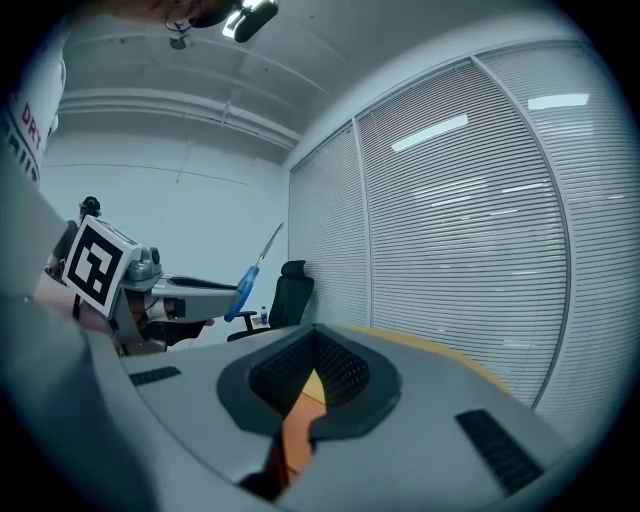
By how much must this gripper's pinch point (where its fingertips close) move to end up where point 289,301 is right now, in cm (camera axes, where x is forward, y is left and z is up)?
(127.4, 28.0, -41.7)

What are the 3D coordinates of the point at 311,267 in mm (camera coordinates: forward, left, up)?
(1466, 81, -150)

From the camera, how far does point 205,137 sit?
4.797ft

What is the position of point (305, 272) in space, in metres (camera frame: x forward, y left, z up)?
(1.545, 0.147, -0.211)

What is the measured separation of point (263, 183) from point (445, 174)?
2035mm

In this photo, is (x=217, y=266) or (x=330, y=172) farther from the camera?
(x=217, y=266)

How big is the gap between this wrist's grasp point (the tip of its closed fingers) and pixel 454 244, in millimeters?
830

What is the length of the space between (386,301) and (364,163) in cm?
98.7

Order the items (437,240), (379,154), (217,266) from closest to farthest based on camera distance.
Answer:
(437,240)
(379,154)
(217,266)

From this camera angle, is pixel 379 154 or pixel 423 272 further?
pixel 379 154

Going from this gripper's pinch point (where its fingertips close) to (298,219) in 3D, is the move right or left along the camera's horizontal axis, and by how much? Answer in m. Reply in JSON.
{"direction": "left", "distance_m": 0.236}

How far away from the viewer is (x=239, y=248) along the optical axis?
1674 millimetres

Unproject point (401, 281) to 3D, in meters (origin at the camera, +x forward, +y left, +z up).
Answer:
(0.799, -0.470, -0.169)

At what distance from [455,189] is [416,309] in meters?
0.668

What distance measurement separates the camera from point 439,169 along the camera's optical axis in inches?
24.89

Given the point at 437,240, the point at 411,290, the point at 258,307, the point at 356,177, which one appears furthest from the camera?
the point at 258,307

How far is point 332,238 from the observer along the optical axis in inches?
49.89

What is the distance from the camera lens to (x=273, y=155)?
81.48 inches

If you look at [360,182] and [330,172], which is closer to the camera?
[360,182]

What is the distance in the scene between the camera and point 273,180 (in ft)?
6.638

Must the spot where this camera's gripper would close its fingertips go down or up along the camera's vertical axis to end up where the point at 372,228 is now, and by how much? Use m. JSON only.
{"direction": "up", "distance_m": 0.210}

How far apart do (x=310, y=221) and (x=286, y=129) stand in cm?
132.1

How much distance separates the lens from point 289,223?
6.114ft

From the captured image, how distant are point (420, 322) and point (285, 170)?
2316 millimetres

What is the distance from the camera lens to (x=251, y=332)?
1.275 meters

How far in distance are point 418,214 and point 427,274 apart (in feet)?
1.082

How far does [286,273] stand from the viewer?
1.519 m
